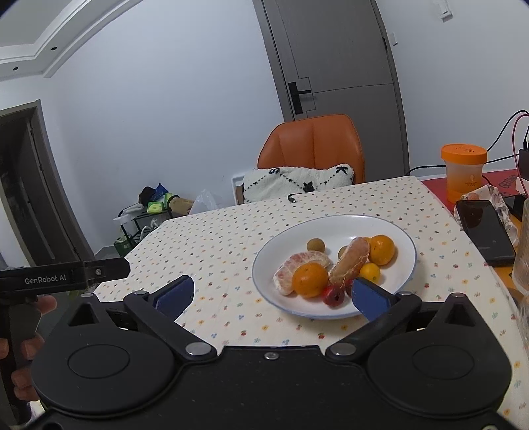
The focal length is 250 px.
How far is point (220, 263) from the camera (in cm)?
41.5
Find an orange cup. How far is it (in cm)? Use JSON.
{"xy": [465, 160], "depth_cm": 33.0}
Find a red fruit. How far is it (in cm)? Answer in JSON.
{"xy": [333, 296], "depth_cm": 25.1}
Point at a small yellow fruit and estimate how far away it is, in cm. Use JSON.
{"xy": [370, 271], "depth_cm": 26.8}
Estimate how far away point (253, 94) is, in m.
1.622
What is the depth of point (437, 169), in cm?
119.4
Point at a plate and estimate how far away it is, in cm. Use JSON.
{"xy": [337, 230], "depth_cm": 37.3}
